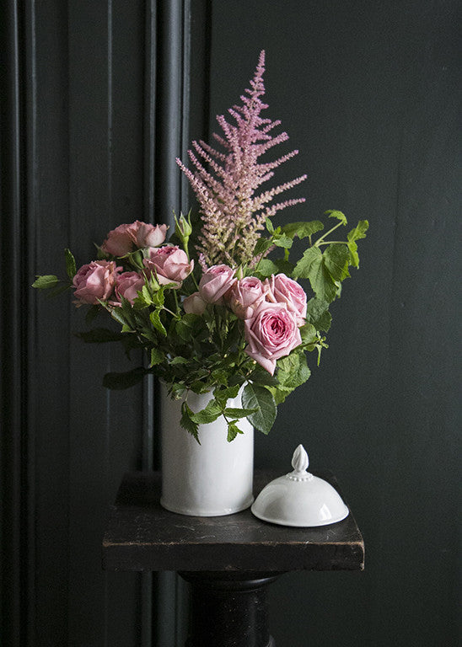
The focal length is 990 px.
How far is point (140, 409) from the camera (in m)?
1.477
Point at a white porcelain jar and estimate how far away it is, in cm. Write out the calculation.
Position in the image: (204, 462)
Opposite edges: (163, 386), (222, 514)
Apparent size = √((222 − 163)² + (514 − 386)²) = 141 px
Physical size ≈ 17.9 cm
Distance from the camera = focal length × physical size / apparent size = 990 × 17.9 / 141 = 125.7 cm
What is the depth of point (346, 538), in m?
1.196
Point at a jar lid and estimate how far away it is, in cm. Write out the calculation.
Position in the image: (299, 498)
Opposite edges: (258, 495), (344, 503)
Apparent size = √((344 − 258)² + (503 − 495)²) = 86 px
Physical size ≈ 10.8 cm
Distance from the camera = focal length × physical size / apparent size = 990 × 10.8 / 86 = 124.3 cm
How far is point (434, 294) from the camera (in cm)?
147.3
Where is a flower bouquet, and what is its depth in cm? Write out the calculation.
Position in the image: (219, 280)
Opposite edges: (182, 425), (263, 55)
Apparent size = √((263 − 182)² + (425 − 55)²) = 379 px
Physical size ≈ 46.4 cm
Distance from the camera = focal length × physical size / apparent size = 990 × 46.4 / 379 = 121.2 cm
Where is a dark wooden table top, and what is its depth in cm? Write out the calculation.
Position in the image: (219, 537)
Opposite edges: (108, 526), (363, 549)
Apparent size = √((363 − 108)² + (549 − 526)²) = 256 px
Physical size ≈ 30.6 cm
Distance from the camera = focal length × physical size / apparent size = 990 × 30.6 / 256 = 118.3 cm
